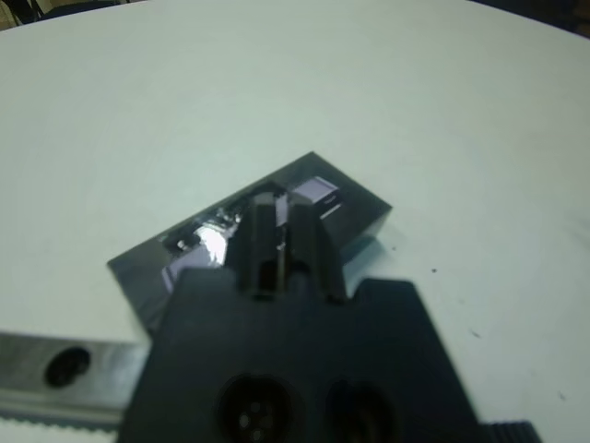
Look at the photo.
Less than 10 inches between the lens and point (344, 166)?
[A] No
[B] Yes
[B]
Depth reading at point (136, 198)?
[A] 6 inches
[B] 13 inches
[A]
Point (125, 97) from point (136, 198), distance?
[A] 9 inches
[B] 5 inches
[B]
From the camera's point of view, which is nearer: point (519, 233) or point (570, 413)?
[A] point (519, 233)
[B] point (570, 413)
[B]
